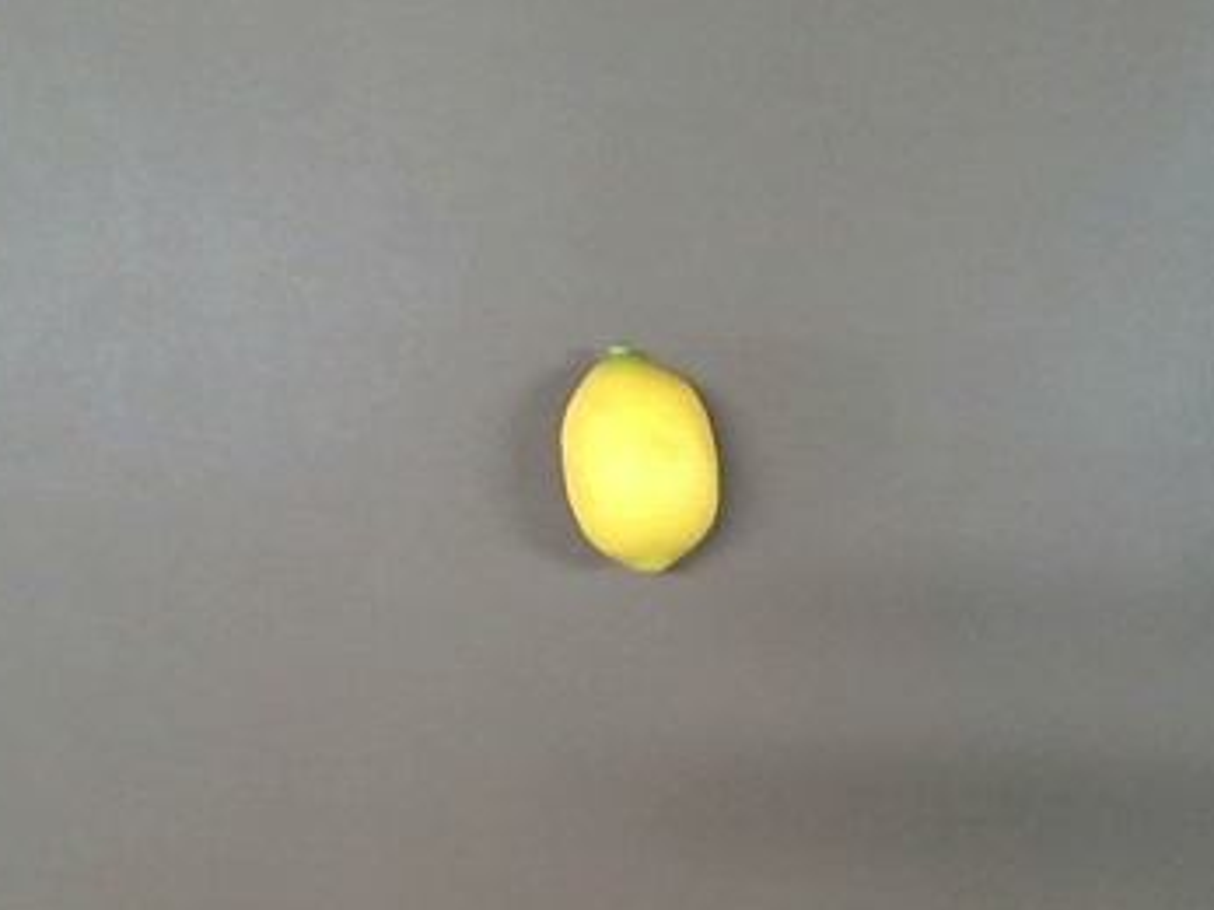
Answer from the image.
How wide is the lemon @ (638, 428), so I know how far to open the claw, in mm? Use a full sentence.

From the image, the width of the lemon @ (638, 428) is estimated at 61 mm.

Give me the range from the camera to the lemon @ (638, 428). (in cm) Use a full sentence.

The camera is separated from the lemon @ (638, 428) by 53.1 cm.

